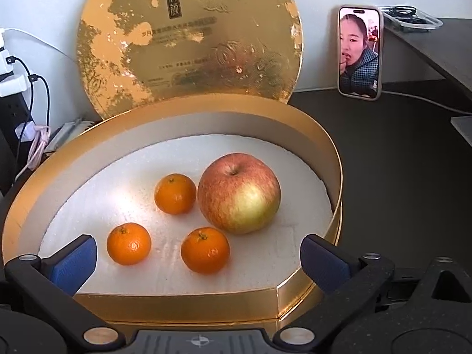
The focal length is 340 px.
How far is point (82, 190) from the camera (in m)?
0.46
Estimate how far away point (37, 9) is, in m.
0.57
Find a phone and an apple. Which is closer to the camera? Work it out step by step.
Phone: pixel (360, 23), depth ~ 49.3 cm
Apple: pixel (238, 192), depth ~ 30.4 cm
Depths: 30.4 < 49.3
Closer: apple
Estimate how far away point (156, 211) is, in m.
0.39
